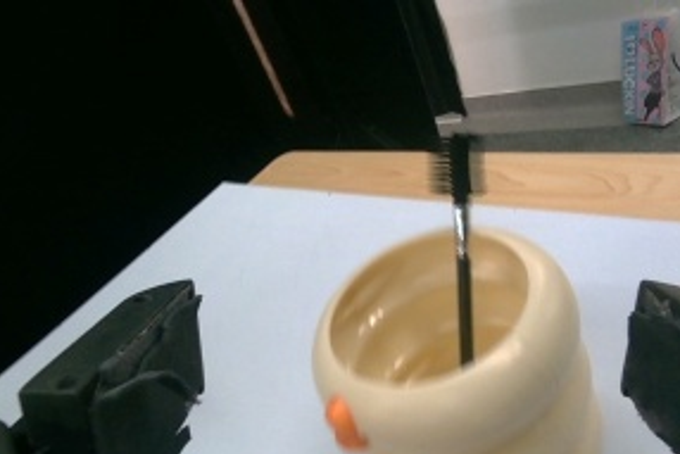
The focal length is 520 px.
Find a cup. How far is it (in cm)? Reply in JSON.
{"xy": [462, 381], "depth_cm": 16.0}
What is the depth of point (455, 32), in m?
1.72
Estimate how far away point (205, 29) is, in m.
1.31
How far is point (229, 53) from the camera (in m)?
1.37
